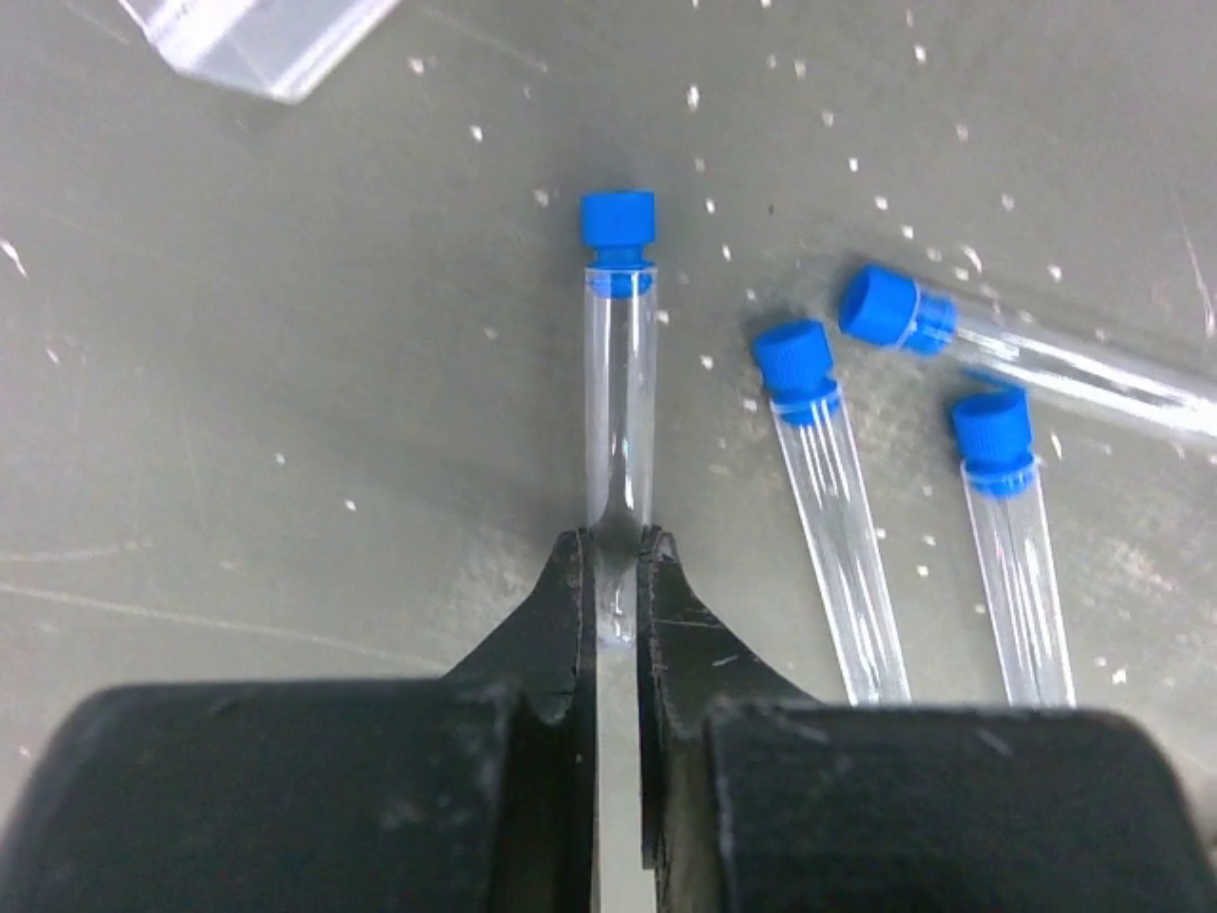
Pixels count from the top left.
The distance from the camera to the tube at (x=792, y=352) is 12.9 cm.
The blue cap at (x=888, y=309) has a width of 1.2 cm.
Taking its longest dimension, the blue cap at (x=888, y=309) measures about 2.0 cm.
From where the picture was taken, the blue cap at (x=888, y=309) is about 12.6 cm away.
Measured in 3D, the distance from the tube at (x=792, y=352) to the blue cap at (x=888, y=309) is 1.8 cm.
